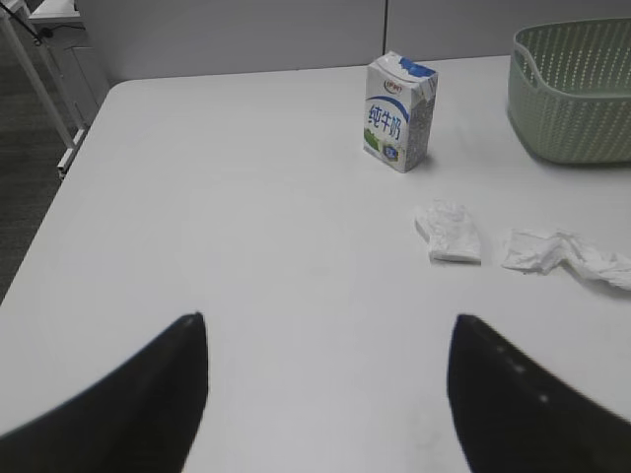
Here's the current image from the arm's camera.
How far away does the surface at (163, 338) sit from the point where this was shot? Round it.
10 cm
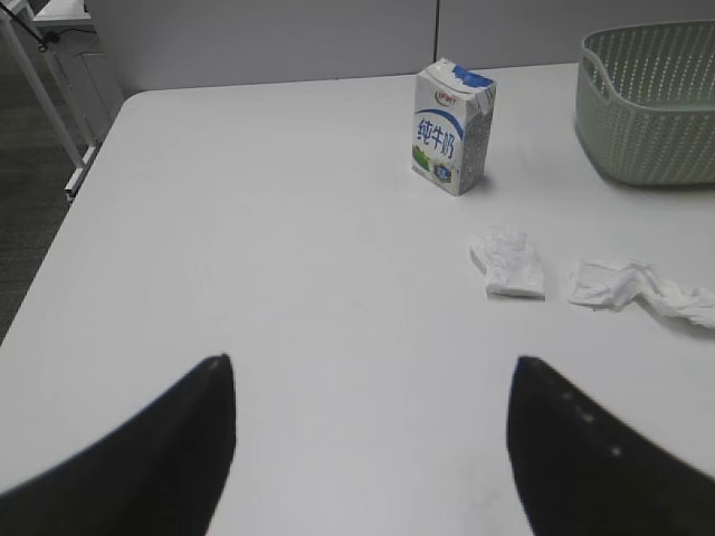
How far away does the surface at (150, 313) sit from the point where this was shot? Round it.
43 cm
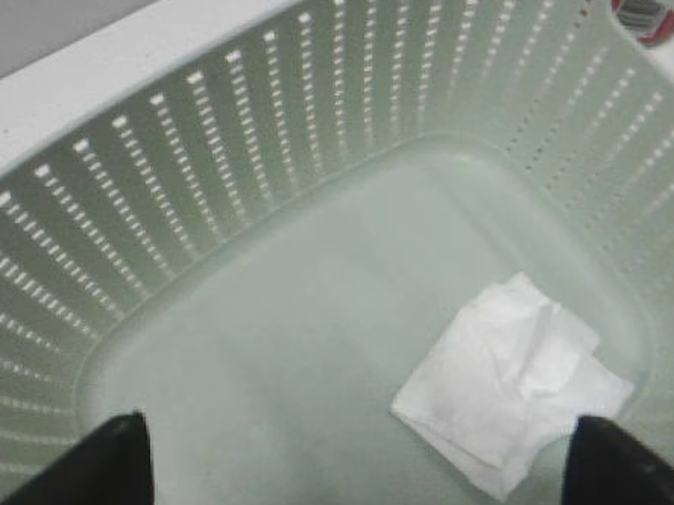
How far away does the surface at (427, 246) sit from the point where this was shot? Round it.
37 cm
